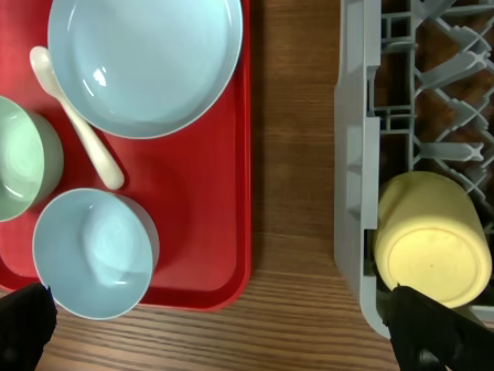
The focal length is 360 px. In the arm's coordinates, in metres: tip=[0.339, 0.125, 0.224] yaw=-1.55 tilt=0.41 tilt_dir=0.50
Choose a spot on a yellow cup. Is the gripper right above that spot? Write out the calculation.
Yellow cup: at (431, 248)
Spot straight below the gripper: (269, 193)
Gap right in the picture ~ 0.096 m
Gap up in the picture ~ -0.014 m
Picture right, in the arm's axes = (cos(yaw), sin(yaw)) = (cos(-1.55), sin(-1.55)) = (0.021, -1.000)
Picture up, in the arm's axes = (-sin(yaw), cos(yaw)) = (1.000, 0.021)
Move = gap right * picture right + gap up * picture up = 0.096 * (0.021, -1.000) + (-0.014) * (1.000, 0.021) = (-0.012, -0.096) m
Target = tip + move = (0.339, 0.125) + (-0.012, -0.096) = (0.327, 0.029) m
Length of the move = sqrt((-0.012)**2 + (-0.096)**2) = 0.097 m
Lined up (within 0.02 m)? 0.097 >= 0.02, so no
